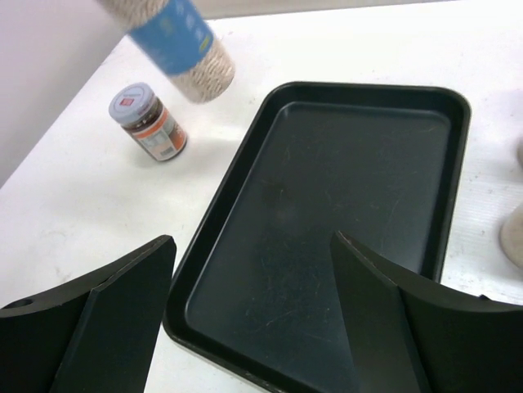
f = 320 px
1. Gripper pointing at the blue-labelled bottle near (176, 37) with under 40mm of offset from its axis?
[A] No [B] Yes
[A]
2. How much reach is still needed along the approach axis to get level with the blue-labelled bottle near (176, 37)?
[A] 177mm [B] 87mm [C] 43mm
[A]
